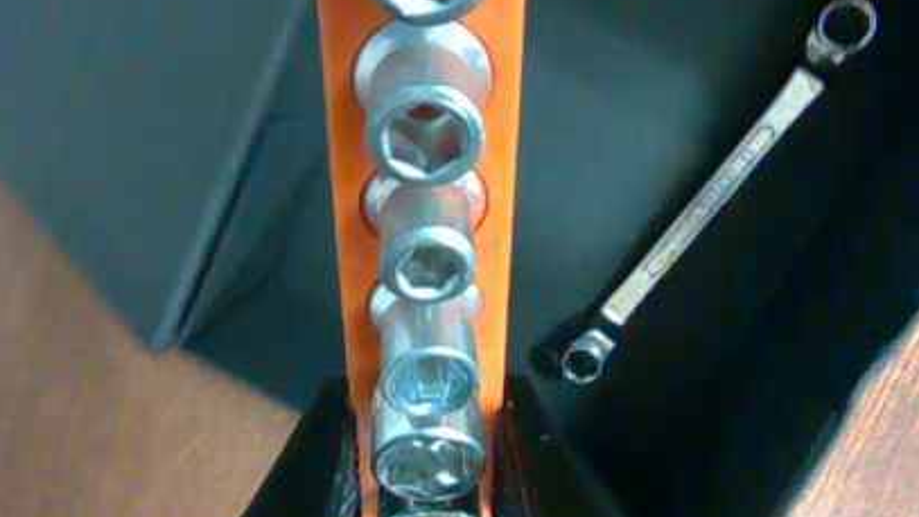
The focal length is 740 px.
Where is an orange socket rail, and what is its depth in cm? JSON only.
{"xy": [348, 25], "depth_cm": 6.6}
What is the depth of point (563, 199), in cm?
27.6
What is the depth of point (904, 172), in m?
0.222
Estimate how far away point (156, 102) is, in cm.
22.4
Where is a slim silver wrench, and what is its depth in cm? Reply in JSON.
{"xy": [845, 25], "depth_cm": 24.7}
